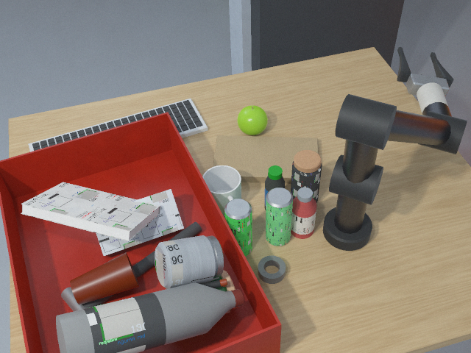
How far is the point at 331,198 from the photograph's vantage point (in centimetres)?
127.5

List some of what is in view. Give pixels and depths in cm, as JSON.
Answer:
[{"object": "box", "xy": [260, 154], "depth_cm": 135.0}, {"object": "bottle", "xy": [145, 320], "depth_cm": 88.7}]

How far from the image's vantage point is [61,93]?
10.122ft

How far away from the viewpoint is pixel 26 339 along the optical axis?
0.929 meters

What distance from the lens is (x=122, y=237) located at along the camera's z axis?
1042mm

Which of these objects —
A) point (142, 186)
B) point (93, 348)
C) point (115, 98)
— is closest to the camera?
point (93, 348)

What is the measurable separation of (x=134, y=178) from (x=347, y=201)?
1.703 ft

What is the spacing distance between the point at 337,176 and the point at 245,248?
245mm

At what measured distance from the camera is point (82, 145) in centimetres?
127.6

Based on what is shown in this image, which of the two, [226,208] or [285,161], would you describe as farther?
[285,161]

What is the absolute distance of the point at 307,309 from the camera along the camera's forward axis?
1084mm

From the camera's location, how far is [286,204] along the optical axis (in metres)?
1.095

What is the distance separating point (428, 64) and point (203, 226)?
7.784ft

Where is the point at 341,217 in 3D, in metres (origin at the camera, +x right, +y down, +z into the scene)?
(0.215, 0.083, 1.137)

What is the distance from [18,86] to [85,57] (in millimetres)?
416

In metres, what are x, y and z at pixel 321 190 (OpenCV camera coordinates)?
(0.199, 0.033, 1.293)

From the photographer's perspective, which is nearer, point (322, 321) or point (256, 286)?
point (256, 286)

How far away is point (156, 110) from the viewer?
1483 millimetres
